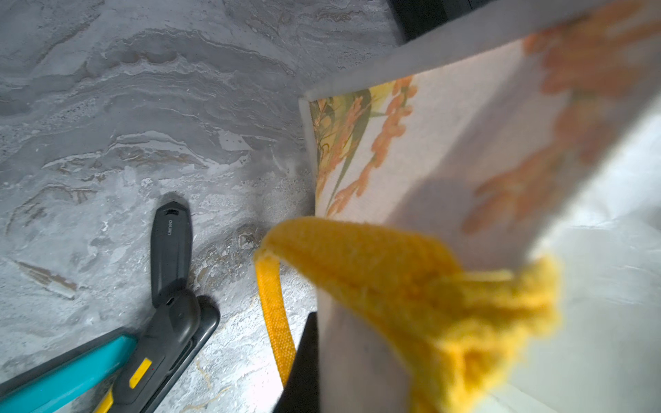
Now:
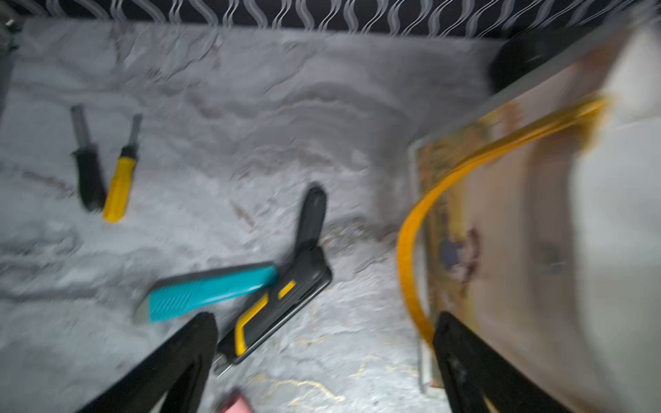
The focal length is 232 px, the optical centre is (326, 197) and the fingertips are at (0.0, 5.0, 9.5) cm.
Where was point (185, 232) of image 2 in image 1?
out of view
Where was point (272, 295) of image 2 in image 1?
[118, 389]
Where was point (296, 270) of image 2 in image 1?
[150, 342]
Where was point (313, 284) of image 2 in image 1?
[187, 343]
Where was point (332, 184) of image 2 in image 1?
[197, 190]
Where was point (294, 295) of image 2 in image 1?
[156, 373]
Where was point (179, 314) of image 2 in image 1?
out of view
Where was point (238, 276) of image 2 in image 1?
[63, 373]
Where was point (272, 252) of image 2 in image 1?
[122, 313]
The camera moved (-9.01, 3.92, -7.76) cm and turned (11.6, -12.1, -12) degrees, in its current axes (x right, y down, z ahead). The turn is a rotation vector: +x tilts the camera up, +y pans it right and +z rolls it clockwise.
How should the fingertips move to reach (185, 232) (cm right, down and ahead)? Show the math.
Same point in image 1: out of view, so can't triangulate
Estimated depth: about 29.1 cm
Right of the camera: about -17.8 cm
Down from the camera: about 4.1 cm
Offset = (right, down, depth) - fingertips = (-17.8, 4.1, 29.1) - (0.0, 5.0, 9.5) = (-17.8, -0.9, 19.6) cm
Between the fingers? no
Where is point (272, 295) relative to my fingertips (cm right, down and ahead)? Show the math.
Same point in image 1: (118, 389)
Lens distortion: small
Without the rotation = (118, 389) rotated by (-11.6, 12.1, 12) degrees = (130, 391)
Parallax in x = 130 - 272 = -142 px
Pixels from centre = 130 - 326 = -196 px
Depth = (focal length * move right - pixels from centre * move ahead) / parallax = (232 * (-9.01) - (-196) * (-7.76)) / (-142) = (-2090.32 - 1520.96) / (-142) = -3611.28 / (-142) = 25.4 cm
Right of the camera: about -6.0 cm
Down from the camera: about 10.0 cm
Offset = (right, down, depth) - fingertips = (-6.0, 10.0, 25.4) - (0.0, 5.0, 9.5) = (-6.0, 5.0, 15.9) cm
Between the fingers? no
